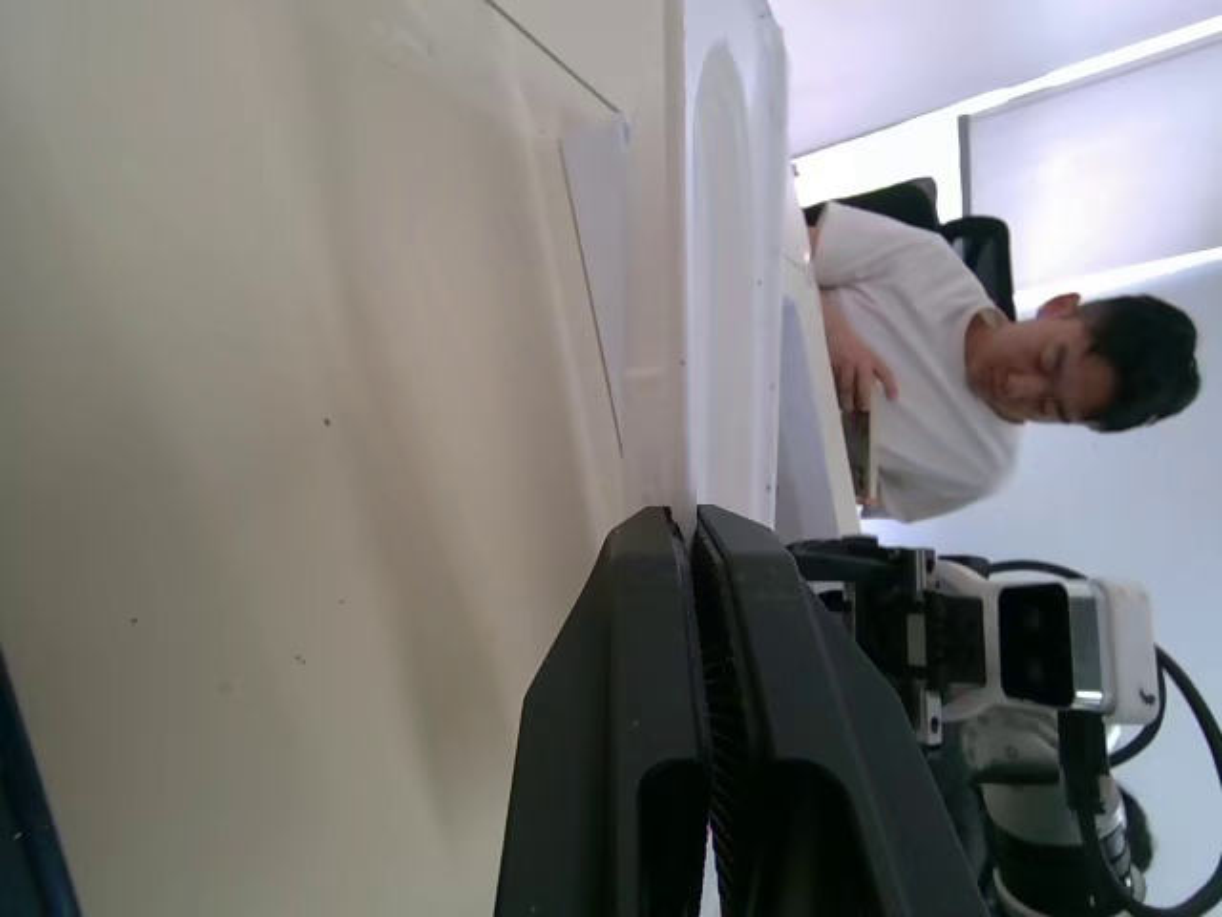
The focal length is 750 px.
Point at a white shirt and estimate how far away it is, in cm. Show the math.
Pixel: (898, 277)
Endpoints: (887, 218), (969, 504)
Apparent size = sqrt((969 - 887)^2 + (504 - 218)^2) = 298 px
Real size ≈ 40.2 cm
Depth = focal length * real size / apparent size = 750 * 40.2 / 298 = 101.2 cm
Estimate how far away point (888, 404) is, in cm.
99.3
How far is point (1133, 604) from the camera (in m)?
0.238
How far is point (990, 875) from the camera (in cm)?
36.8
